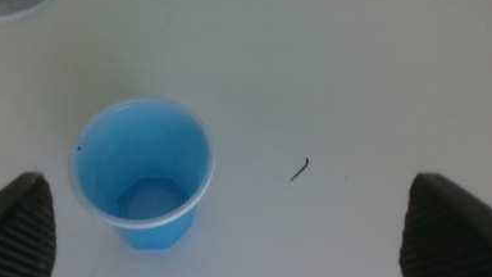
Is the cup positioned to the left or right of the gripper in this frame? Answer: From the hand's current position, the cup is to the left.
How far in the gripper's pointing direction does the cup lie beyond the fingertips, in millimeters? Answer: Depth-wise, along the approach, the cup lies in front of the fingers by 200mm.
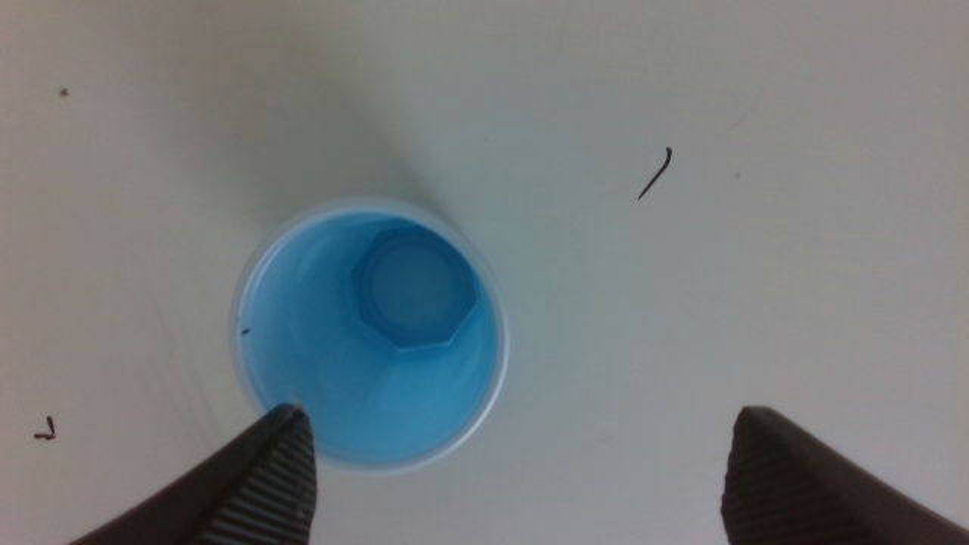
Is the cup positioned to the left or right of the gripper in this frame? Answer: From the hand's current position, the cup is to the left.
How far in the gripper's pointing direction does the cup lie beyond the fingertips, in millimeters? Answer: Depth-wise, along the approach, the cup lies in front of the fingers by 118mm.
